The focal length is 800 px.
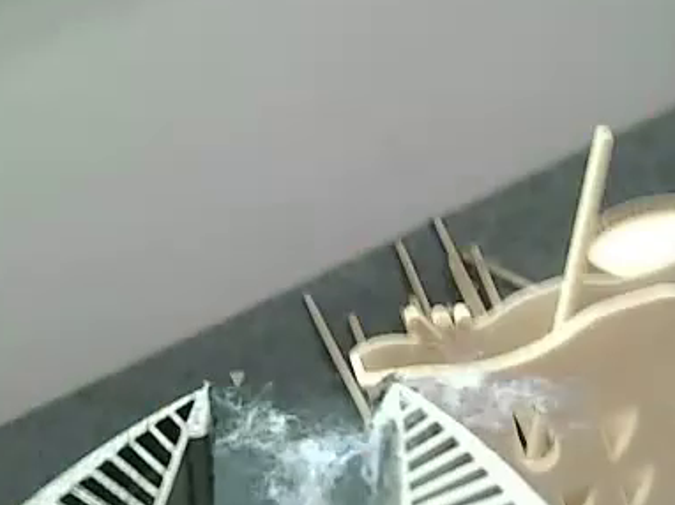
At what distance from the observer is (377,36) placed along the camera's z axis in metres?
0.50

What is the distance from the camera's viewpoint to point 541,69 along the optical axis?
567mm

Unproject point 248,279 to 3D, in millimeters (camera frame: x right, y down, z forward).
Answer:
(-61, 19, 546)

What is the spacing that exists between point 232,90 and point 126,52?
0.221 feet

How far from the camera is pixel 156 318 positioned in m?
0.53

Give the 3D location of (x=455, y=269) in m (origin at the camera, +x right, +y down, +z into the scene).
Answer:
(0.073, 0.011, 0.517)

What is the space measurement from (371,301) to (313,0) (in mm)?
181

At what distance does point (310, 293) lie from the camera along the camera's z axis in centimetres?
51.7

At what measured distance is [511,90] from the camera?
56.7cm

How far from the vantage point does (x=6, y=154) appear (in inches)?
17.57

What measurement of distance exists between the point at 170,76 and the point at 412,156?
180 millimetres

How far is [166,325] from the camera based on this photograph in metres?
0.54

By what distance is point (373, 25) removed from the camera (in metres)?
0.49

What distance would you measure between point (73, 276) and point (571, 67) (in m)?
0.36

